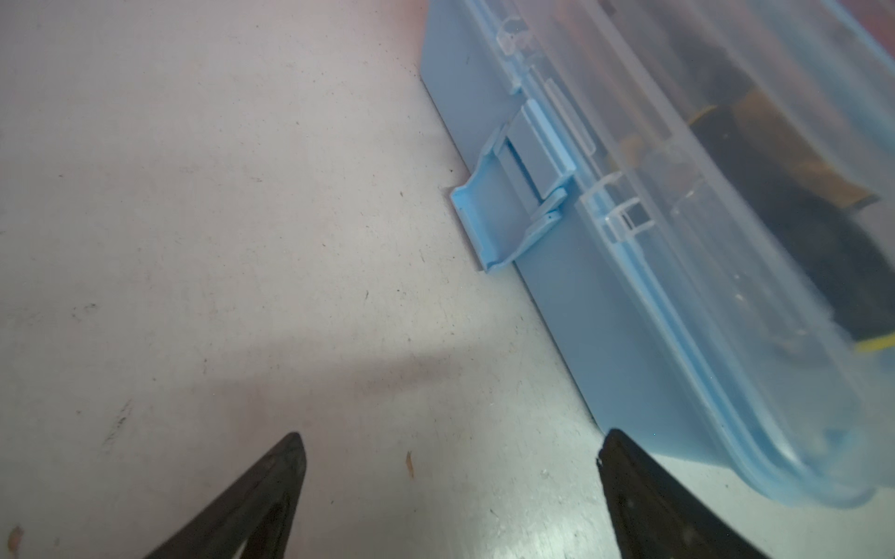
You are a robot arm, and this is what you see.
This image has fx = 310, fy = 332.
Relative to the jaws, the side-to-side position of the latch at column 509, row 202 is 3.1 cm to the right.
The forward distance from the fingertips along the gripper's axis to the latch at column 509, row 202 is 8.9 cm.
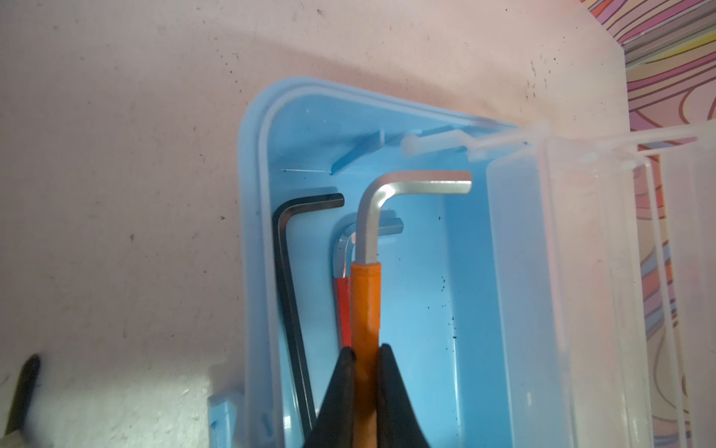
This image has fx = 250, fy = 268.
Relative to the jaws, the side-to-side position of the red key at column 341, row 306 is 0.9 cm to the left.
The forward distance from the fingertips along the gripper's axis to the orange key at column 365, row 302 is 0.5 cm.
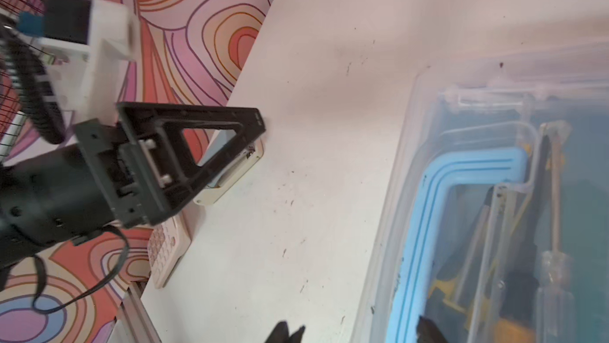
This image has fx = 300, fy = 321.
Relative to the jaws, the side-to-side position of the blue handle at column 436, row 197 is 5.1 cm to the right.
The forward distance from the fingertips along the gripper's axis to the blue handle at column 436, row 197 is 8.1 cm.
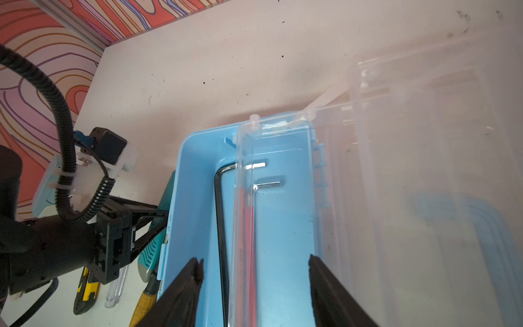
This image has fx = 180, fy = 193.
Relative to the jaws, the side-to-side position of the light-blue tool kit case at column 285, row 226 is 4.2 cm to the right.
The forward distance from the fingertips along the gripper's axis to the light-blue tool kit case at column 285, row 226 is 9.9 cm.
